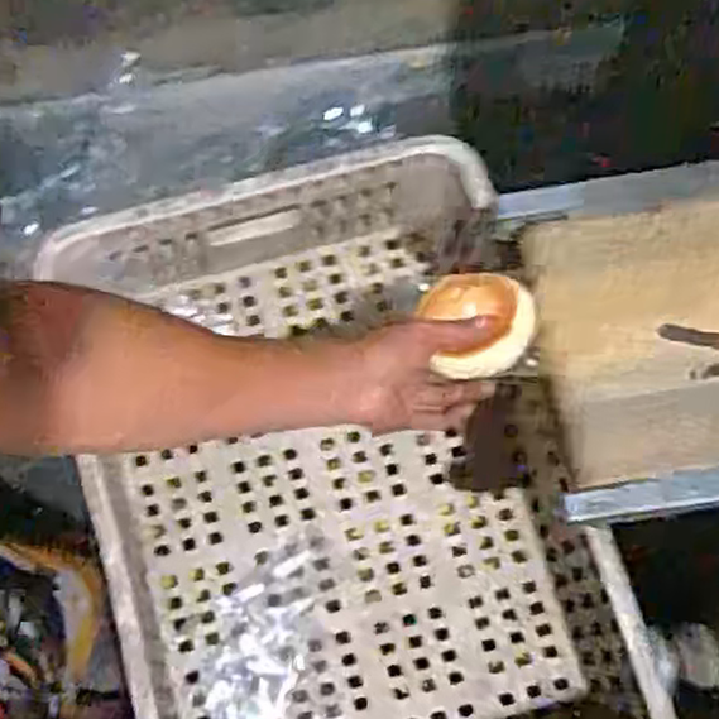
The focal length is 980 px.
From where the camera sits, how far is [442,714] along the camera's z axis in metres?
0.908

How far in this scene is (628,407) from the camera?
721mm

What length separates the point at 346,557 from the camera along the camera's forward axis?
958mm

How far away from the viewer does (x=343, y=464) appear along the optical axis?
0.993m

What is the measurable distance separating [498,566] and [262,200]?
0.420 m

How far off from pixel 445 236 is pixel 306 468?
0.287 metres

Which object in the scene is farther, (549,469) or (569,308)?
(549,469)

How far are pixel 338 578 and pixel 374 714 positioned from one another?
134mm

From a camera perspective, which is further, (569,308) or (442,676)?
(442,676)

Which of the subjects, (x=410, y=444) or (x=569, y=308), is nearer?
(x=569, y=308)

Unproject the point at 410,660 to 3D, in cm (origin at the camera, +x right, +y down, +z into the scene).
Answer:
(4.9, 29.0, 93.2)

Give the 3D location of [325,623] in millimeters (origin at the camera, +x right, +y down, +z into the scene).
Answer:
(-33, 258, 939)

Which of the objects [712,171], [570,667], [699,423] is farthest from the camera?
[570,667]

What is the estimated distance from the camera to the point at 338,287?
1046 mm

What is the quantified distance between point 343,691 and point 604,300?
0.440 meters

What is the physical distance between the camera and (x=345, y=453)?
3.268 ft

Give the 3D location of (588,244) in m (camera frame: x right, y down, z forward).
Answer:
(0.167, -0.082, 0.758)

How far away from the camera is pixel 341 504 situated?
3.211 ft

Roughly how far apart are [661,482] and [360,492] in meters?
0.354

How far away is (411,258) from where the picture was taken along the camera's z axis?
3.487 ft

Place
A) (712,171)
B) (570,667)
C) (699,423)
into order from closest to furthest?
(699,423), (712,171), (570,667)

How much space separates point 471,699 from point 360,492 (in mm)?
226

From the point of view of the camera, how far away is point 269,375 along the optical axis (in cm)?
62.6
